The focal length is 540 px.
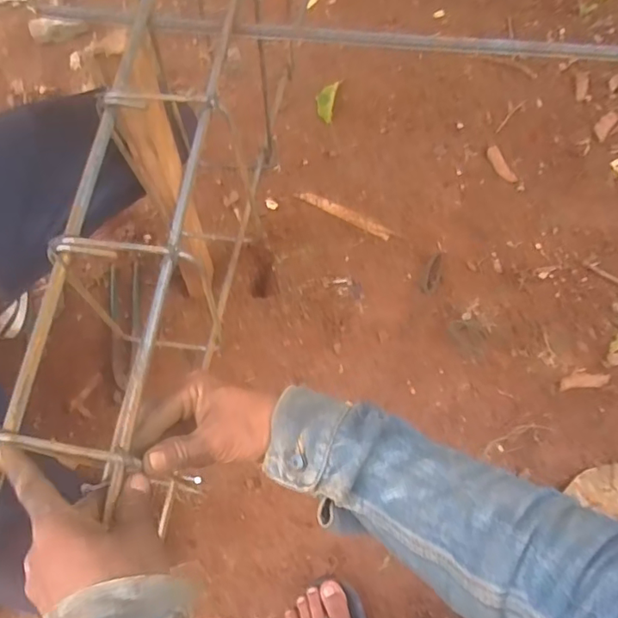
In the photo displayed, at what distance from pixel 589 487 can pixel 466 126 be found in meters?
0.617

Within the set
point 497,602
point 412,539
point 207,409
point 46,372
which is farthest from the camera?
point 46,372

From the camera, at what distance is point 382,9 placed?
1081 mm

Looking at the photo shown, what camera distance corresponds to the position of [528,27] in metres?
1.029

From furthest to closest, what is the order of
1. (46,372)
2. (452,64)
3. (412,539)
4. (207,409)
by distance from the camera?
(452,64)
(46,372)
(207,409)
(412,539)

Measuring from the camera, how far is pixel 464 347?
2.569 feet

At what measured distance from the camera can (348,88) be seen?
1010mm

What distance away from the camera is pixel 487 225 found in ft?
2.865

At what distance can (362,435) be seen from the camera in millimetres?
351

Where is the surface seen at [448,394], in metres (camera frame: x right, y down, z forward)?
(0.201, 0.124, 0.777)

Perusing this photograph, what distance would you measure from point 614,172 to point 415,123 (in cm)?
34.4

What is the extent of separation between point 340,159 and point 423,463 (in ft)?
2.313

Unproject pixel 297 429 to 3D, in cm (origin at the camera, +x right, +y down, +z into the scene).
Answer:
(-0.8, 8.2, 36.7)

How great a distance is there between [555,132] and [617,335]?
0.382 metres

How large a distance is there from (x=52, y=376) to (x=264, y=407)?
58.2 centimetres

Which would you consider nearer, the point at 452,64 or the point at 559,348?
the point at 559,348

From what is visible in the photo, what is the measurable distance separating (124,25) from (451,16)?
0.787 meters

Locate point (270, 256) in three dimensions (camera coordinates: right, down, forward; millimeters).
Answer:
(-63, -88, 890)

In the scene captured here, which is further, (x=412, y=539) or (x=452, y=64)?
(x=452, y=64)

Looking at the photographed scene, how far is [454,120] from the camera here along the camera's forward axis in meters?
0.959

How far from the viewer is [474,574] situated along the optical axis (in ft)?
0.985

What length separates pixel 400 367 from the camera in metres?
0.790

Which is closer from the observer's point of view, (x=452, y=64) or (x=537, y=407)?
(x=537, y=407)
